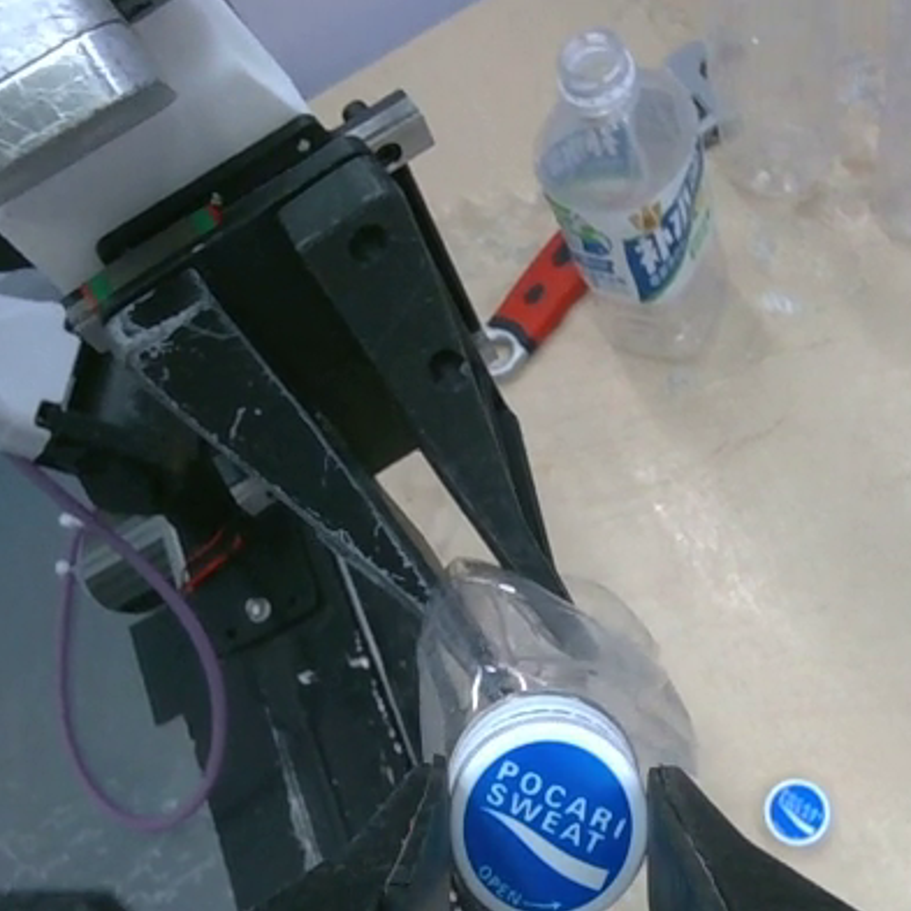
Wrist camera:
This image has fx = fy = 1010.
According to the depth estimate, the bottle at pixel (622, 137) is 41.4 cm from the camera.
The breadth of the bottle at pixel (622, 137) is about 6.8 cm.
